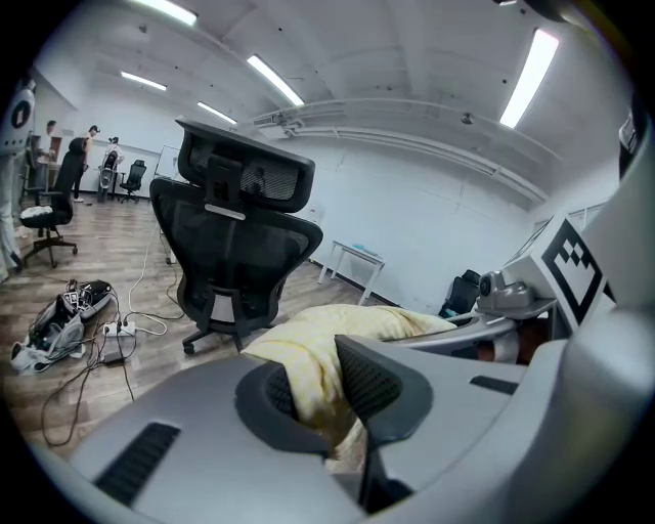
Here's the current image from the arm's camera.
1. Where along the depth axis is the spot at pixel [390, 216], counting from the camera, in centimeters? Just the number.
257.7
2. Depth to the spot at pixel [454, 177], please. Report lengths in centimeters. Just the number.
201.0
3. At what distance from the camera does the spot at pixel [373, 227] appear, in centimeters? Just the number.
272.5
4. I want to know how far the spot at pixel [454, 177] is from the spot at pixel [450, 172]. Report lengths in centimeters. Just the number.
11.7
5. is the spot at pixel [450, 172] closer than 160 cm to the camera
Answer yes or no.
No
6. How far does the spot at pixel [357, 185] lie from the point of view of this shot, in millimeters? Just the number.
2828
